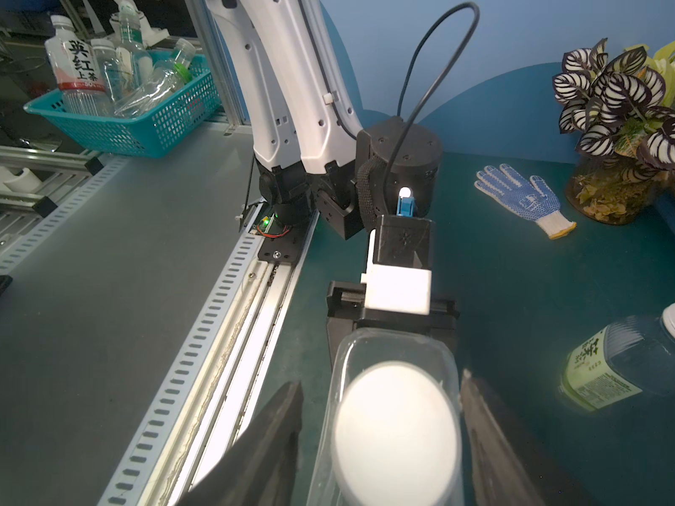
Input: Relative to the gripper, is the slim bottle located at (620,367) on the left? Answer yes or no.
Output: no
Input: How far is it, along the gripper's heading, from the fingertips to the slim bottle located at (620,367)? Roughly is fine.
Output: 14 cm
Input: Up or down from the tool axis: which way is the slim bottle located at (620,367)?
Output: down
